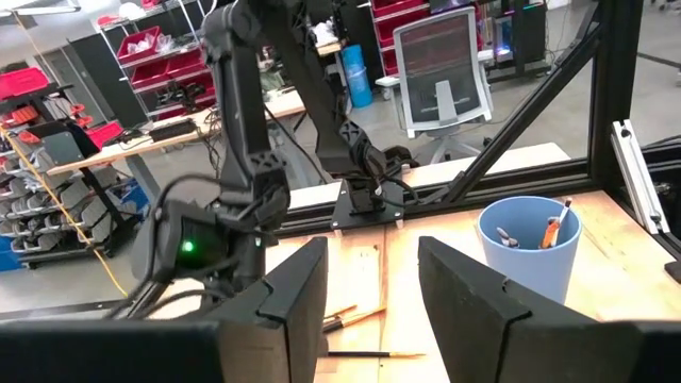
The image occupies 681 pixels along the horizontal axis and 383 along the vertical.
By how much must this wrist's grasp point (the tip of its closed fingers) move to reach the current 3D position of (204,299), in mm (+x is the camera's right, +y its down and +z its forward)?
(-150, 87, 238)

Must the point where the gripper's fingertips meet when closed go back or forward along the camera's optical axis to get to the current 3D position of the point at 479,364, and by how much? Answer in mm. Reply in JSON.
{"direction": "back", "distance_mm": 41}

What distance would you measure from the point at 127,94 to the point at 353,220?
5.324 metres

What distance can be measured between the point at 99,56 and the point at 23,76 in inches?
109.74

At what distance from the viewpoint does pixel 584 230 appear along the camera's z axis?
45.5 centimetres

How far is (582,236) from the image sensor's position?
447 millimetres

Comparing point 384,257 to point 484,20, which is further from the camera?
point 484,20

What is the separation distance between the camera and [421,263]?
0.326 feet

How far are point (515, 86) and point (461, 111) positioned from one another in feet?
5.393

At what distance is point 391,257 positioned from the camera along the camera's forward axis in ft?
1.681

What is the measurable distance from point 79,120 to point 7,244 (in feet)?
4.158

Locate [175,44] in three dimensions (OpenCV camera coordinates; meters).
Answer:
(-2.116, -1.891, 4.294)

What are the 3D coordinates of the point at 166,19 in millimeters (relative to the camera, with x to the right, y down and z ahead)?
(-2247, -2222, 4334)

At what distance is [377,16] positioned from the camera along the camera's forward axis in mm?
3523

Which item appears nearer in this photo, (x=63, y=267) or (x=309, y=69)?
(x=309, y=69)

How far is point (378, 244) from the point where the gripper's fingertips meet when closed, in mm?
445

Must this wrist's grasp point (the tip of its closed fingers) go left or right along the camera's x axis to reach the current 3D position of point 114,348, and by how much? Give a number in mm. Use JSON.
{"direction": "left", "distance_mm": 34}

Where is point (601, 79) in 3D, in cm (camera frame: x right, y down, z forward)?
(33.4, -14.9, 44.0)

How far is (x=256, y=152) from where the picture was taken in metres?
0.373

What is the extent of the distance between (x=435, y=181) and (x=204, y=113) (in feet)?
6.615

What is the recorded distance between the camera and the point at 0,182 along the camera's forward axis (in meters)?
2.414

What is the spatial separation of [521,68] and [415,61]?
1991mm

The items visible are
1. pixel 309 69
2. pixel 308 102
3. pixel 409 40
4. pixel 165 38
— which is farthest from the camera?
pixel 165 38

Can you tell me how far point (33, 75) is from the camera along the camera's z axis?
7.491 ft

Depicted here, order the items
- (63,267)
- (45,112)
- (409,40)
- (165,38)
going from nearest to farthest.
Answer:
1. (409,40)
2. (45,112)
3. (63,267)
4. (165,38)

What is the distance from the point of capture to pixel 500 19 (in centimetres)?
337.0

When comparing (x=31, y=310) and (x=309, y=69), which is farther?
(x=31, y=310)
